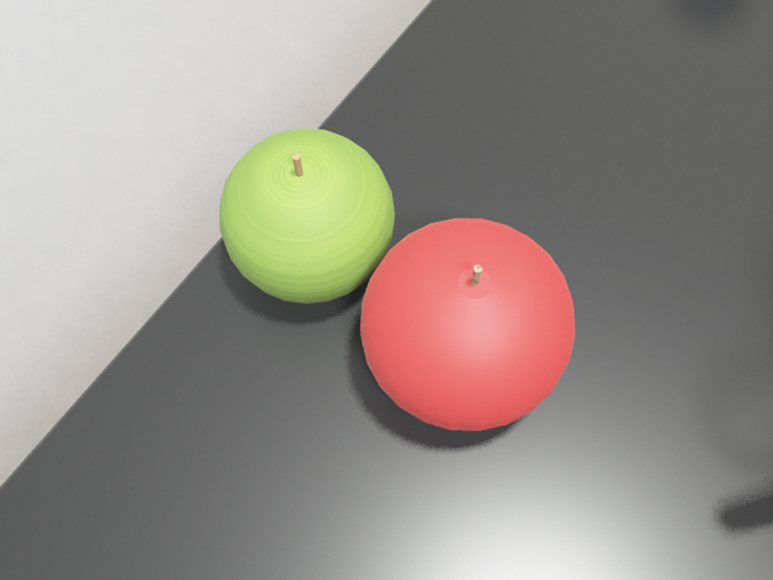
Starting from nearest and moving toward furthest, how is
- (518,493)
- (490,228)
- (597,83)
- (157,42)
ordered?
(490,228) → (518,493) → (597,83) → (157,42)

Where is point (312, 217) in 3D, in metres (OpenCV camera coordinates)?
(-0.024, -0.023, 0.270)

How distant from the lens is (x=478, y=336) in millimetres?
245

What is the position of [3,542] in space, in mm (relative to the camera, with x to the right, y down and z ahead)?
(-128, 84, 282)

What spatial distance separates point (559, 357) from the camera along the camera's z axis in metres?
0.26

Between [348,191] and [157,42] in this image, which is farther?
[157,42]

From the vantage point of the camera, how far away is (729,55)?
36.2cm

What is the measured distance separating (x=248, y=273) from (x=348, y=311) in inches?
1.80

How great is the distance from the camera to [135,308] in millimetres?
1048

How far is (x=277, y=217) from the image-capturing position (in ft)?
0.89

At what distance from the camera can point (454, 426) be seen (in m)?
0.27

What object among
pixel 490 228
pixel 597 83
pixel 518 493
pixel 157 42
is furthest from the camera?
pixel 157 42

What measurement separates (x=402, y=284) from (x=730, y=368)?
133mm

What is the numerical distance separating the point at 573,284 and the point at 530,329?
7.7cm

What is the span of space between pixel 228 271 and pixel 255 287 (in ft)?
0.04

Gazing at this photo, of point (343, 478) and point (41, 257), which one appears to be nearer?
point (343, 478)

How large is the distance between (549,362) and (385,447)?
7.2cm

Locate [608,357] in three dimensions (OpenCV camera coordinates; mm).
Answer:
(81, 24, 307)

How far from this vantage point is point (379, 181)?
286 millimetres

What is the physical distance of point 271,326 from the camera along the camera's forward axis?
0.31 metres

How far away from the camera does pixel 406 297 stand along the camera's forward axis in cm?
25.3
